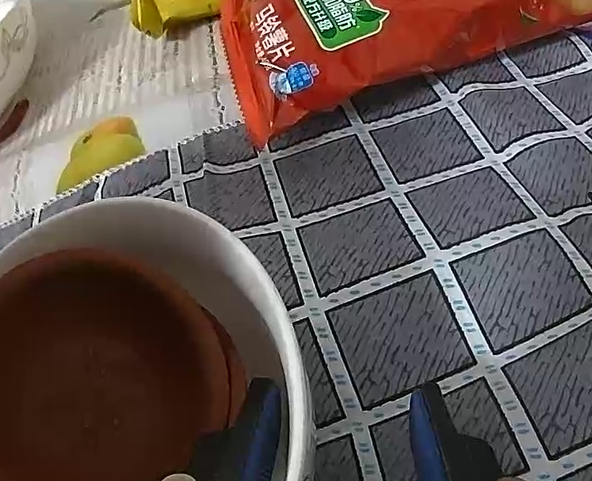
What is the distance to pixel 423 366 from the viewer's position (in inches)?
5.44

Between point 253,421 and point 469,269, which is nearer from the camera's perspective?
point 253,421

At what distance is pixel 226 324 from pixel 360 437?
50 mm

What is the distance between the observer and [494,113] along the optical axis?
7.65 inches

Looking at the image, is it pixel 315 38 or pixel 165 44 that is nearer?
pixel 315 38

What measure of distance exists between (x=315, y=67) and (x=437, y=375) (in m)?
0.124

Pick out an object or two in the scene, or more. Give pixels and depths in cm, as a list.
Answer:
- white bowl [192, 231]: 12.4 cm

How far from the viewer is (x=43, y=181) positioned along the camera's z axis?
9.44 inches

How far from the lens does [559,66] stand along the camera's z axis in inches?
8.14

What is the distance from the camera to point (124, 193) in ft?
0.699

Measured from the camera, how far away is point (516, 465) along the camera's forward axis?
10.6cm

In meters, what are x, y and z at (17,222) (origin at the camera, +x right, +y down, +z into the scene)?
(-0.148, -0.012, 0.229)

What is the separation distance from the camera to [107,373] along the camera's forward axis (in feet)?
0.398

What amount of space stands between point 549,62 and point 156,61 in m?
0.230

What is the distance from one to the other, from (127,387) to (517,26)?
0.211 meters

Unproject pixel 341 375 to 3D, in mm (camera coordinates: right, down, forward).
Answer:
(14, 41, 144)

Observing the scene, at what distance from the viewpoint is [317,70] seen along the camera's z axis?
18.5 cm

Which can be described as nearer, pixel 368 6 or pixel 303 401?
pixel 303 401
